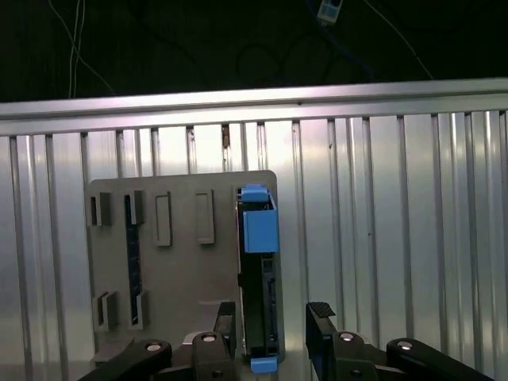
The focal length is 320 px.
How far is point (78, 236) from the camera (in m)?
0.355
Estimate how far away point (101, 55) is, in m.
1.189
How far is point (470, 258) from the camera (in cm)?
36.2
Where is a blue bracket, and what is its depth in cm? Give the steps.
Pixel: (262, 365)
Edge pixels: (251, 365), (277, 365)
Apparent span = 277 - 251 = 26 px
True span: about 1.6 cm
Depth = focal length * true span / apparent span = 320 * 1.6 / 26 = 19.7 cm
